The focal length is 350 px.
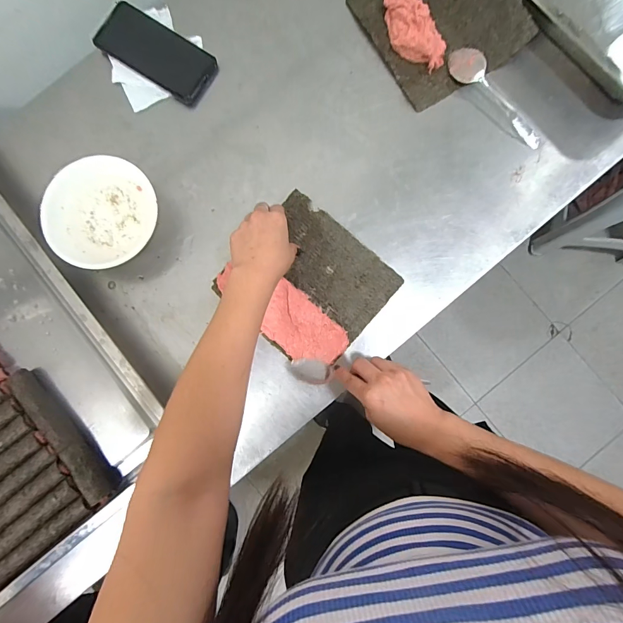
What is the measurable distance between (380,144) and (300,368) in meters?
0.327

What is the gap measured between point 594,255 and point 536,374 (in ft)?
1.518

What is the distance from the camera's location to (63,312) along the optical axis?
1.562ft

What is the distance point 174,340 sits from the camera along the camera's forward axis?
48.0cm

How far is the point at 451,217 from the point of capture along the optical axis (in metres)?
0.490

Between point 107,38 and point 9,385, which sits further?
point 107,38

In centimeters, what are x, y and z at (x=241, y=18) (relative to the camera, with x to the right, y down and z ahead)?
(-10.0, -41.9, 51.7)

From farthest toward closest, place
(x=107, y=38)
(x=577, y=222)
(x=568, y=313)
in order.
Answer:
(x=568, y=313) → (x=577, y=222) → (x=107, y=38)

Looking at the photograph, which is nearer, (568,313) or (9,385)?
(9,385)

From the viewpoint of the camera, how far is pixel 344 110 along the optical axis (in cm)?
49.9

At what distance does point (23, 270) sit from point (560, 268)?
1.472 metres

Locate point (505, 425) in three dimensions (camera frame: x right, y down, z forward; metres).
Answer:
(0.692, 0.408, 1.241)

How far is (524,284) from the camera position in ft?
4.169

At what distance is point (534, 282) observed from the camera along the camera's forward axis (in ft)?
4.121

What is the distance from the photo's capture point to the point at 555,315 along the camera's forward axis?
4.088 ft

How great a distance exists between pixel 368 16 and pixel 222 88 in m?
0.229

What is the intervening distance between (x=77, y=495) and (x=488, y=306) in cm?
128.1

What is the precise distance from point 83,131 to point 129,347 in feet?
1.055

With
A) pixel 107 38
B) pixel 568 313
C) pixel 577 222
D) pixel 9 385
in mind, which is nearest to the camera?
pixel 9 385

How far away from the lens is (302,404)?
18.34 inches

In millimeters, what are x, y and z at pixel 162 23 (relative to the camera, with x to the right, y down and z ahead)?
(-211, -408, 511)

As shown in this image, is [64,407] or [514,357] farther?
[514,357]

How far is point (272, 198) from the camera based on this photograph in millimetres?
490
